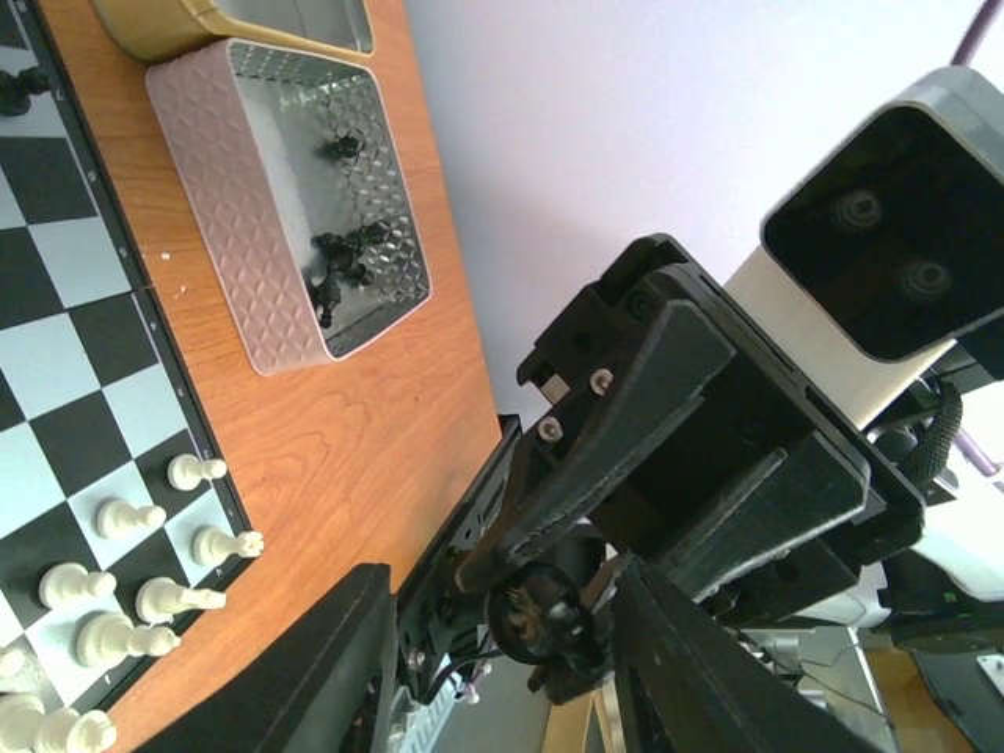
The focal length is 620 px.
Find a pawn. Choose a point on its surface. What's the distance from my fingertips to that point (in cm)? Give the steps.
Where the fingertips would meet: pixel (505, 602), depth ≈ 9.5 cm
Pawn: pixel (68, 584), depth ≈ 21.1 cm
Forward = object depth - fingertip depth = 21.1 - 9.5 = 11.6 cm
Right of the fingertips ≈ -15.0 cm
Down from the fingertips ≈ 3.7 cm
Total distance = sqrt(forward^2 + right^2 + down^2) = sqrt(11.6^2 + (-15.0)^2 + 3.7^2) = 19.3 cm
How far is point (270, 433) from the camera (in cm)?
35.6
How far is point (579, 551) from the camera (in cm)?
47.4
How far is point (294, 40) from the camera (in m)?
0.333
